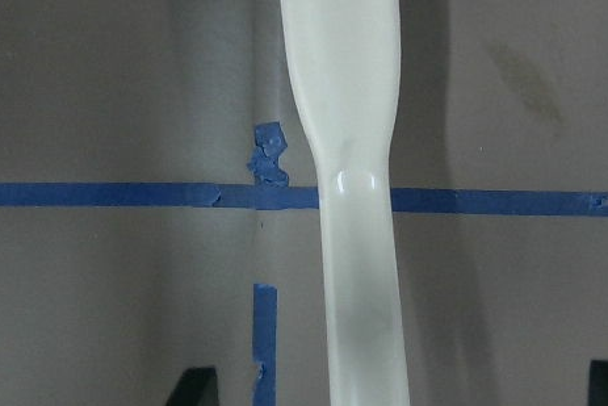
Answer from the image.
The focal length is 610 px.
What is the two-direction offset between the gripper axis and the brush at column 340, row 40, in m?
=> Move the gripper 0.016 m to the left and 0.091 m up.
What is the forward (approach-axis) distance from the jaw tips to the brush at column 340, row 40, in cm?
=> Around 4.6 cm to go.
